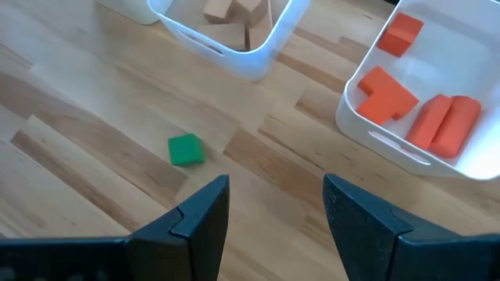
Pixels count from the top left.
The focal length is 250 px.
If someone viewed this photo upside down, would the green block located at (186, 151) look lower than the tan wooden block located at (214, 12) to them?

no

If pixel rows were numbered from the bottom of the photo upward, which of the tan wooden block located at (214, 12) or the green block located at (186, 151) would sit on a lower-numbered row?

the green block

